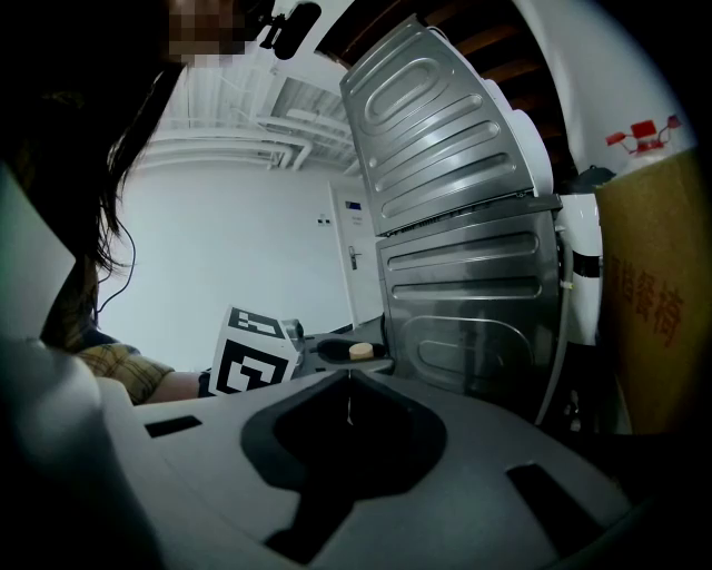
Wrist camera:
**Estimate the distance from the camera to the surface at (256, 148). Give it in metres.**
1.27m.

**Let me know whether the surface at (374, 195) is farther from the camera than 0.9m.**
No.

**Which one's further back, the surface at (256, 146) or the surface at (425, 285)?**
The surface at (256, 146).

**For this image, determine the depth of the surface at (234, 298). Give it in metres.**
1.39m.

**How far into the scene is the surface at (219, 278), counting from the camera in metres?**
1.32m.

